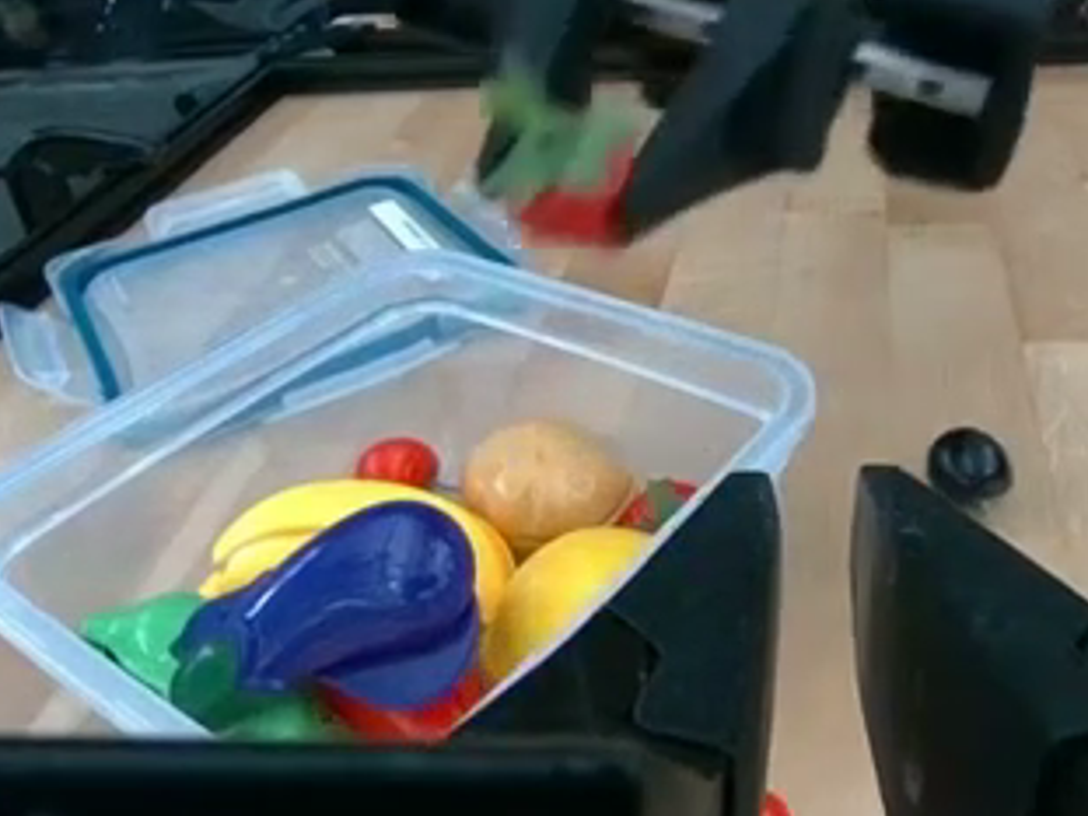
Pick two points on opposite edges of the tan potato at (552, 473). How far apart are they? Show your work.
Real size ~ 3.6 cm
Edge pixels: (500, 526), (589, 437)
Size in the image = sqrt((589 - 500)**2 + (526 - 437)**2) = 126 px
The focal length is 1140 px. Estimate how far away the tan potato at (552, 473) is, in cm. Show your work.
Distance from the camera = focal length * real size / size in the image = 1140 * 3.6 / 126 = 32.6 cm
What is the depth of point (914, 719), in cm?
8.2
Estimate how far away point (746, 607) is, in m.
0.076
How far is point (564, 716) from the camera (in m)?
0.062
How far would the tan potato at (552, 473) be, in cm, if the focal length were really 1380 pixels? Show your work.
Distance from the camera = focal length * real size / size in the image = 1380 * 3.6 / 126 = 39.4 cm
